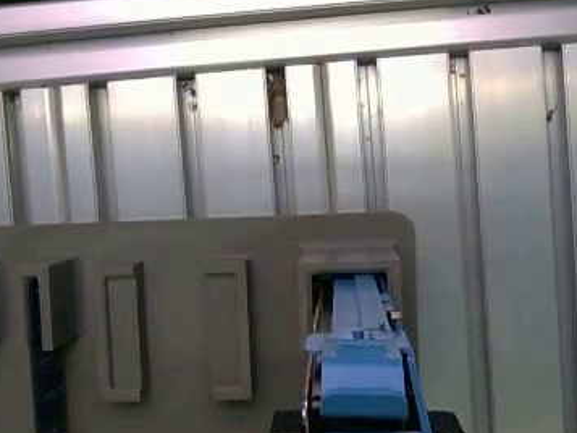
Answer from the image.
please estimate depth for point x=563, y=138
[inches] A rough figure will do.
roughly 11 inches
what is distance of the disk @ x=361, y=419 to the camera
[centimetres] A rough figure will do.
roughly 13 centimetres
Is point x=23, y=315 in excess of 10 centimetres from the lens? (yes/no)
yes
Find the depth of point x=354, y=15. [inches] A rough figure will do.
roughly 11 inches
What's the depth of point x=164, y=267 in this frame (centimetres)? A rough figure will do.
roughly 28 centimetres
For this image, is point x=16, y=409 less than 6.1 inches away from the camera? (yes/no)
no
